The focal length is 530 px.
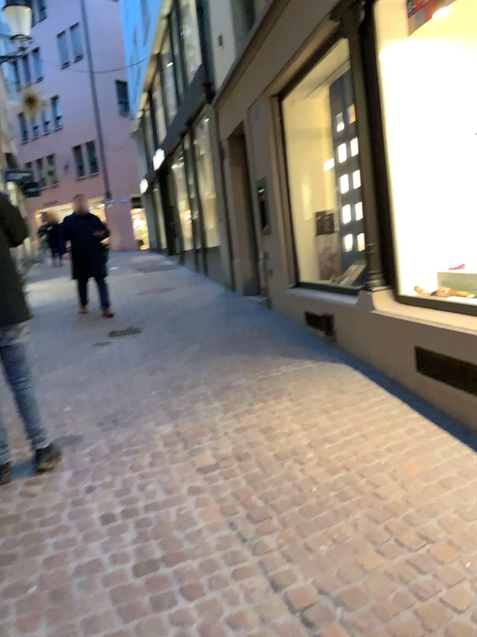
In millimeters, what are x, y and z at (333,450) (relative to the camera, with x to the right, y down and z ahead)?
(506, 734, 2801)

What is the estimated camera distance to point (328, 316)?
4766mm

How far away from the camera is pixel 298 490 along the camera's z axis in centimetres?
247

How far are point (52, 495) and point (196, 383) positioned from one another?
1.67 metres

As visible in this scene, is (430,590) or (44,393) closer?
(430,590)

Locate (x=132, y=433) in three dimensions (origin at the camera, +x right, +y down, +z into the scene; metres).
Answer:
(-0.66, 0.75, 3.29)

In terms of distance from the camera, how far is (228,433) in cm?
316

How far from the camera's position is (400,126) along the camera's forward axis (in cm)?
366

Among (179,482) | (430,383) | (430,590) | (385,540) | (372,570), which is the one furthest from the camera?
(430,383)

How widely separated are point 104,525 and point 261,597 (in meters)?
0.81

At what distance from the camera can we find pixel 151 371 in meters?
4.53

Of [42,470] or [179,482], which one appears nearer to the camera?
[179,482]

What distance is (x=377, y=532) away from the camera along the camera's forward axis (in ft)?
6.85

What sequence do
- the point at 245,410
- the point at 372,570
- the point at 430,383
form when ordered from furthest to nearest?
the point at 245,410
the point at 430,383
the point at 372,570

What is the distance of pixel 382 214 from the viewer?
3.71m

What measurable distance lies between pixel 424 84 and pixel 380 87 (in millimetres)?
321

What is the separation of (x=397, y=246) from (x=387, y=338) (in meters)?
0.68

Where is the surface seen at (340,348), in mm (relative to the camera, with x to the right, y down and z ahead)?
(877, 313, 4508)

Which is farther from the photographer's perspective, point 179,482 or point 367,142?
point 367,142

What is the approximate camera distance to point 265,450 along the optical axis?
2.89 metres

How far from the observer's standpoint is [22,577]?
1.97 m

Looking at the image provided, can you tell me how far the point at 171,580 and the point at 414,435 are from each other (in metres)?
1.53

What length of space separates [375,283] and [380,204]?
1.94 ft
